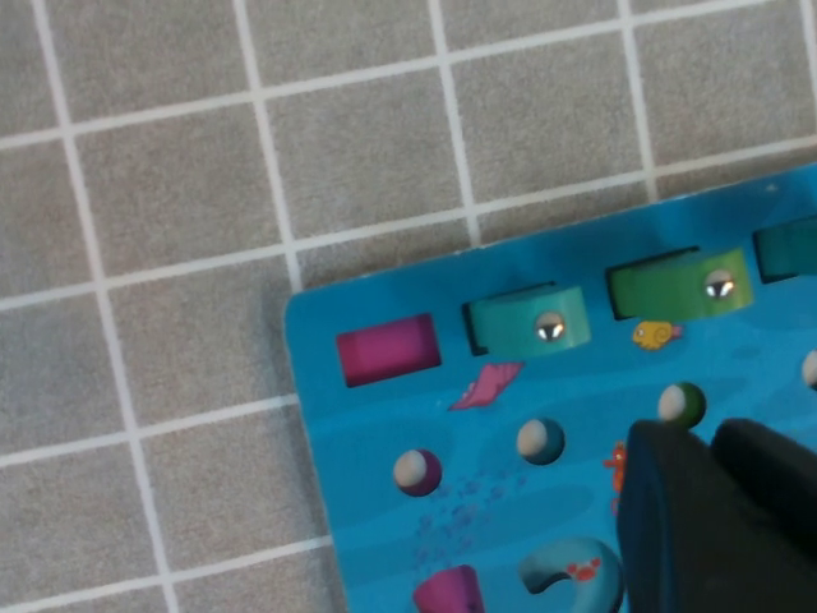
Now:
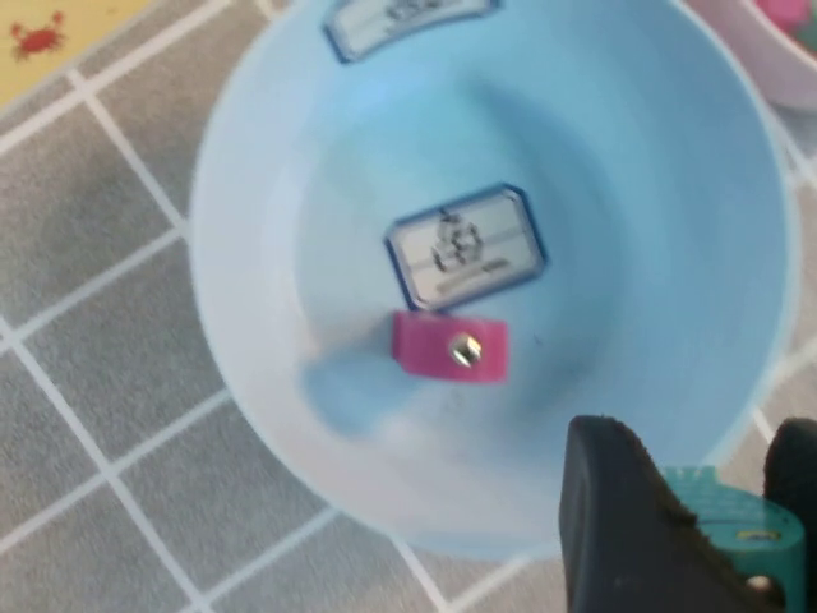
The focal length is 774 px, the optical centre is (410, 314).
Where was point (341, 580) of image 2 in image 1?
out of view
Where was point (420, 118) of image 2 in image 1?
out of view
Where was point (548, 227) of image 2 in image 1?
out of view
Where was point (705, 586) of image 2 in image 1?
on the gripper
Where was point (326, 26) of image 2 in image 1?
out of view
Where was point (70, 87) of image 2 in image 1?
out of view
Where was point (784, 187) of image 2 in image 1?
out of view
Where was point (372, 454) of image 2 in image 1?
out of view
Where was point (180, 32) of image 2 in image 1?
out of view
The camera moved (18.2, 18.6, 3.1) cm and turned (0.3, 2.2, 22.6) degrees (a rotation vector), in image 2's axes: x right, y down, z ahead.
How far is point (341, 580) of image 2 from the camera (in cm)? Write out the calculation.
In image 1: out of view, so can't triangulate
Depth by eye ≈ 19.2 cm
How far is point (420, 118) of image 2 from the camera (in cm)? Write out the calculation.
In image 1: out of view, so can't triangulate
Depth by eye ≈ 19.2 cm
